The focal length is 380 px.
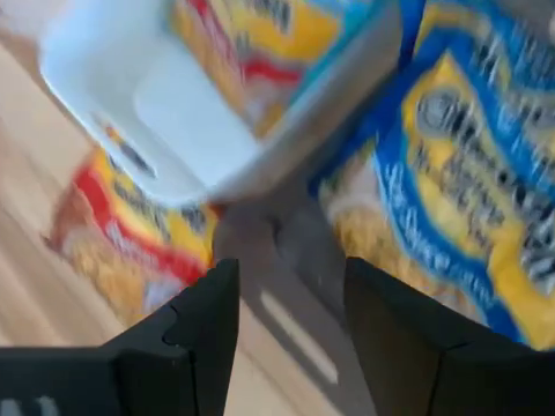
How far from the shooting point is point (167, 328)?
2.49 inches

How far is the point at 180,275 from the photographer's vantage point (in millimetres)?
241

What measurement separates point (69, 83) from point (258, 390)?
23.6 centimetres

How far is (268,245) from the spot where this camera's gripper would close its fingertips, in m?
0.154

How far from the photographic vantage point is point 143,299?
0.805 feet

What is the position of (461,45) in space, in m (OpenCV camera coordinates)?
(0.080, -0.071, 0.166)

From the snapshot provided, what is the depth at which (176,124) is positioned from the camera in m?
0.278

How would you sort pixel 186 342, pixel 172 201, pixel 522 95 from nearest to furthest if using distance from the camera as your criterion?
pixel 186 342 < pixel 522 95 < pixel 172 201

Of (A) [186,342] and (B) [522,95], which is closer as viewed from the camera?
(A) [186,342]

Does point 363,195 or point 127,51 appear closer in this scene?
point 363,195

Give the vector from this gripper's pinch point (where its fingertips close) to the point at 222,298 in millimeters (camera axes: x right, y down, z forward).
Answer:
(-16, 0, -33)

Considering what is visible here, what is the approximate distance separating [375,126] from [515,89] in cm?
6.1

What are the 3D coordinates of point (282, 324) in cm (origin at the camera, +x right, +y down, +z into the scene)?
(0.3, 8.0, 25.7)

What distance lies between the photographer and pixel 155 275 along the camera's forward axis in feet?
0.805

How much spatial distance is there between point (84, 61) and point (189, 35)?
69 mm

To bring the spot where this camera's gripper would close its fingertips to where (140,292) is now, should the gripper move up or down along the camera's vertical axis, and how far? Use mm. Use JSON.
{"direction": "down", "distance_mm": 38}

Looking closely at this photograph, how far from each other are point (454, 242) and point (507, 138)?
4.9 cm

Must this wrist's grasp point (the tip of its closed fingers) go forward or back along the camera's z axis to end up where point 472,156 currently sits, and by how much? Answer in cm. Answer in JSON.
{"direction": "forward", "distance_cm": 5.7}

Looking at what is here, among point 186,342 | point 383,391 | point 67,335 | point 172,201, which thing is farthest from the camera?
point 67,335

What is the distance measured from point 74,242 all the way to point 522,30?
0.953 ft

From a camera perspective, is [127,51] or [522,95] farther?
[127,51]

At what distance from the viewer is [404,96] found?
0.603 feet

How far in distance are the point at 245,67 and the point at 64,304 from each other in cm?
24.4

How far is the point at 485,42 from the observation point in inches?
6.42

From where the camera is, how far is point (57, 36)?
212 mm

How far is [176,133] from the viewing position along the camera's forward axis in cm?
27.7

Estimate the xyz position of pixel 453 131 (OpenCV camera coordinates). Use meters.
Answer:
(0.079, -0.034, 0.170)
